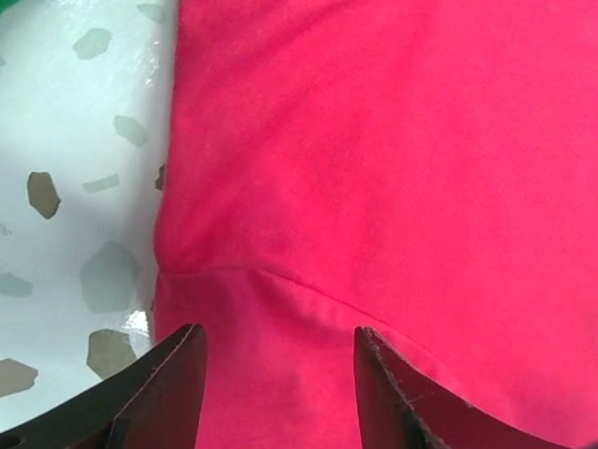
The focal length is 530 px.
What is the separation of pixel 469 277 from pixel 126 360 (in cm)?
14.5

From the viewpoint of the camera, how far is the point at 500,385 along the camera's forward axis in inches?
9.91

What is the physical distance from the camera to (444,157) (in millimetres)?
210

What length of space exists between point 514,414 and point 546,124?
144 millimetres

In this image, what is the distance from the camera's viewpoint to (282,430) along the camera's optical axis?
0.671 feet

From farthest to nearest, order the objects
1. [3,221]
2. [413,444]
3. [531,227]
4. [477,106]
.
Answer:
[531,227]
[477,106]
[3,221]
[413,444]

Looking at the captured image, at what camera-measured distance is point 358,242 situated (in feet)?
0.657

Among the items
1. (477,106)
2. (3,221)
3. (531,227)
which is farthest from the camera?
(531,227)

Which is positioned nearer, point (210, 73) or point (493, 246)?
point (210, 73)

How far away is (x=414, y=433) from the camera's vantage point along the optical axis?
0.247ft

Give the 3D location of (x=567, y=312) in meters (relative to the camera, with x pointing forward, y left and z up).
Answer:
(0.261, -0.137, -0.045)

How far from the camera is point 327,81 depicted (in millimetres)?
182

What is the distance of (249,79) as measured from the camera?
0.167m

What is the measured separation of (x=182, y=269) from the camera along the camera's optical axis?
0.170 meters

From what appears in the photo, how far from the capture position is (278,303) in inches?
7.31

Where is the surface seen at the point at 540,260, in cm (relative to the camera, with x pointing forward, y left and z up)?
(24.5, -11.5, -1.7)

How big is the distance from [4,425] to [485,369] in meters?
0.201

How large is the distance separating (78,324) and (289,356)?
0.244ft

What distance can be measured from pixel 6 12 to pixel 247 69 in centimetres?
6.7

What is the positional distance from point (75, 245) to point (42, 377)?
0.147 ft

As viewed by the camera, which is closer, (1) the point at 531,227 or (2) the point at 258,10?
(2) the point at 258,10

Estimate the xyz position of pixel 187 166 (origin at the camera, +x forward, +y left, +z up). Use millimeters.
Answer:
(166, 35, 18)

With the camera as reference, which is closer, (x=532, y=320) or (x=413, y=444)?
(x=413, y=444)
